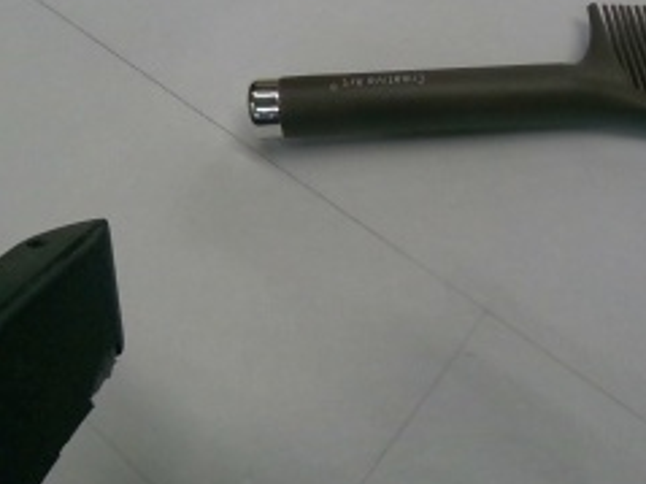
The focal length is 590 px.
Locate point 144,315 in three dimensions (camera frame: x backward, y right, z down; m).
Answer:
(-0.179, -0.053, 0.022)

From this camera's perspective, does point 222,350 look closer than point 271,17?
Yes

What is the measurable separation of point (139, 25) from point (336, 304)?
0.131m

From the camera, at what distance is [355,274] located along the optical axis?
175mm

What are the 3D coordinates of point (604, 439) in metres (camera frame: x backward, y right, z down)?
(-0.151, 0.073, 0.051)

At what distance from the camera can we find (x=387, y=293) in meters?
0.172

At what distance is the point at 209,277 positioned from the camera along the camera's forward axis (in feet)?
0.593

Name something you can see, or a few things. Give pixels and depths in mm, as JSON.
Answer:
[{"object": "comb", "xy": [593, 87], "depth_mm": 171}]

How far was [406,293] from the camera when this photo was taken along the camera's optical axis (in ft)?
0.561

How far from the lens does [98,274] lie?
0.087 meters

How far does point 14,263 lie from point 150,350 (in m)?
0.100

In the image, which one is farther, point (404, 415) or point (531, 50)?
point (531, 50)

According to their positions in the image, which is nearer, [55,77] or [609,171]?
[609,171]

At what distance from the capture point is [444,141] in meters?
0.186

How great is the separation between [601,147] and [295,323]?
10.9 cm

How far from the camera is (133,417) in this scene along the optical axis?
0.170m

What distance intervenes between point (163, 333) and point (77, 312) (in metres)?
0.098

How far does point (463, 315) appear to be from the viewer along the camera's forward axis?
167 mm
